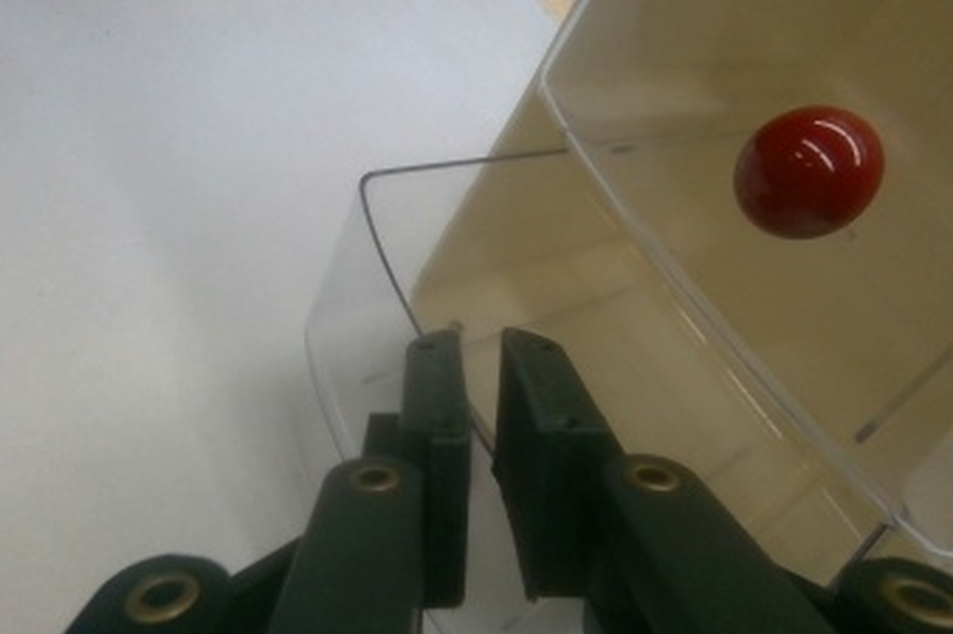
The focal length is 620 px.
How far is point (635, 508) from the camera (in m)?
0.063
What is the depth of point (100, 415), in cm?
16.6
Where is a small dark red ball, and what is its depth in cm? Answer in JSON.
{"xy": [810, 162], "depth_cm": 7.9}
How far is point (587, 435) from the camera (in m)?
0.074
